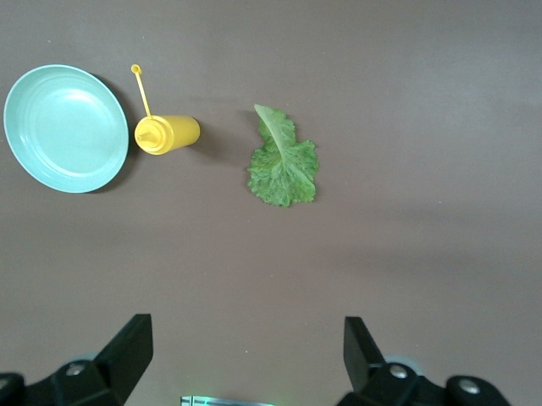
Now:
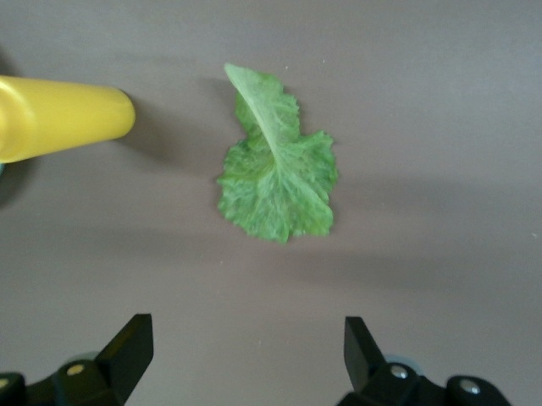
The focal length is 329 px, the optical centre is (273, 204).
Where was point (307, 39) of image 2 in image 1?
[299, 88]
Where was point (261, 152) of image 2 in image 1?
[273, 152]
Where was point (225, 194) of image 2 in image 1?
[252, 176]
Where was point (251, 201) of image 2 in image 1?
[267, 181]
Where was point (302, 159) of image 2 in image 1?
[297, 156]
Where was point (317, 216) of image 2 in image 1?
[306, 189]
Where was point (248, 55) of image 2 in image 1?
[266, 97]
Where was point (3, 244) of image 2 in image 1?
[115, 210]
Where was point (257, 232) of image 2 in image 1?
[271, 200]
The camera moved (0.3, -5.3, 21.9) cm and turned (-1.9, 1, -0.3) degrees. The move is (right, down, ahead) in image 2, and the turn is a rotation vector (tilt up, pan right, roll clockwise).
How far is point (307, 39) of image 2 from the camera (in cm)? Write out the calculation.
In image 1: (299, 88)
Lens distortion: small
Without the rotation = (299, 88) rotated by (1.9, -1, 0.3) degrees = (294, 76)
Parallax in y = 76 − 39 = 37 px
Pixels from centre = 76 − 204 = -128 px
Depth = (focal length × move down − pixels from centre × move ahead) ÷ parallax = (329 × (-5.3) − (-128) × 21.9) ÷ 37 = (-1743.7 − (-2803.2)) ÷ 37 = 1059.5 ÷ 37 = 28.6 cm
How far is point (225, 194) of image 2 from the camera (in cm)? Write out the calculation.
In image 1: (252, 176)
Lens distortion: small
Without the rotation = (252, 176) rotated by (1.9, -1, 0.3) degrees = (246, 165)
Parallax in y = 165 − 194 = -29 px
Pixels from centre = 165 − 204 = -39 px
Depth = (focal length × move down − pixels from centre × move ahead) ÷ parallax = (329 × (-5.3) − (-39) × 21.9) ÷ (-29) = (-1743.7 − (-854.1)) ÷ (-29) = -889.6 ÷ (-29) = 30.7 cm
